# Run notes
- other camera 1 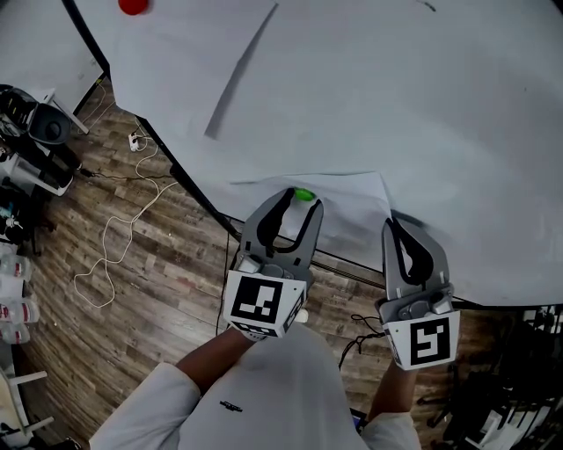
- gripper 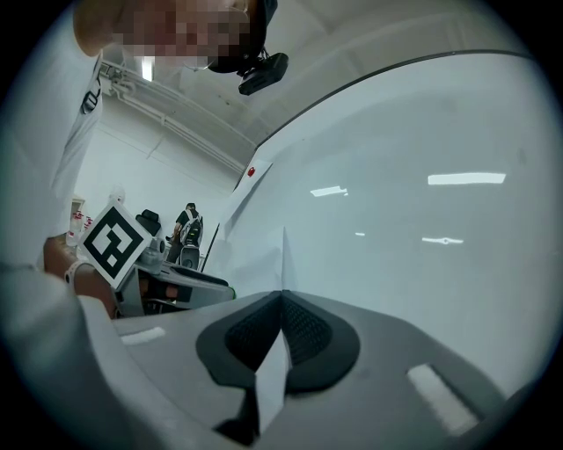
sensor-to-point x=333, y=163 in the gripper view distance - 14 centimeters.
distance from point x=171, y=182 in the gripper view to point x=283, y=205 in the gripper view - 289 centimeters.
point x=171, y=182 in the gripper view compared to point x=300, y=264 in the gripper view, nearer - Point x=300, y=264 in the gripper view.
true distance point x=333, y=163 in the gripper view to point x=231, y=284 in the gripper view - 23 centimeters.
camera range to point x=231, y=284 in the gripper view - 20 centimeters.
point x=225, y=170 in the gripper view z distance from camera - 275 centimeters.
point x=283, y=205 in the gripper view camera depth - 18 centimeters.
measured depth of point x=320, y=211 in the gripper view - 12 centimeters.
